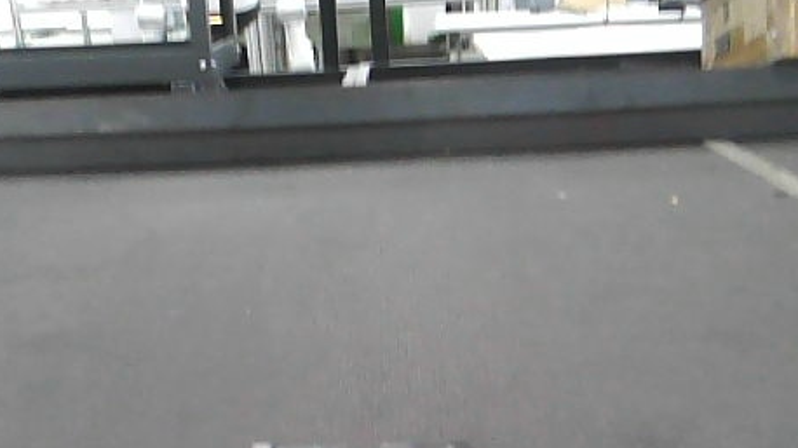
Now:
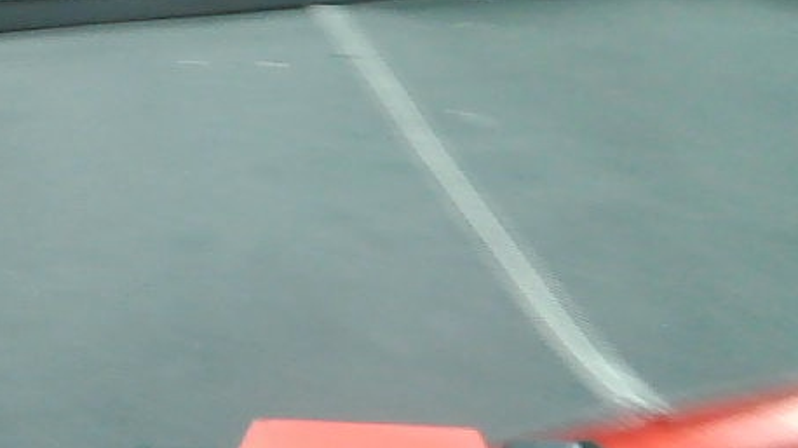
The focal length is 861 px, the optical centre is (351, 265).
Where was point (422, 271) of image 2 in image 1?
[364, 331]
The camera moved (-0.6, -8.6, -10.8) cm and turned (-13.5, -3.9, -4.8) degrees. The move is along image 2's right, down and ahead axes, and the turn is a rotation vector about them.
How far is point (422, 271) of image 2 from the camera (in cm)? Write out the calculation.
In image 1: (364, 331)
Lens distortion: small
Corrected for the turn = (364, 331) rotated by (13.5, 3.9, 4.8) degrees = (426, 130)
Parallax in y = 130 − 271 = -141 px
Pixels from centre = 130 − 265 = -135 px
Depth = (focal length × move down − pixels from centre × move ahead) ÷ parallax = (861 × (-8.6) − (-135) × (-10.8)) ÷ (-141) = (-7404.6 − 1458) ÷ (-141) = -8862.6 ÷ (-141) = 62.9 cm
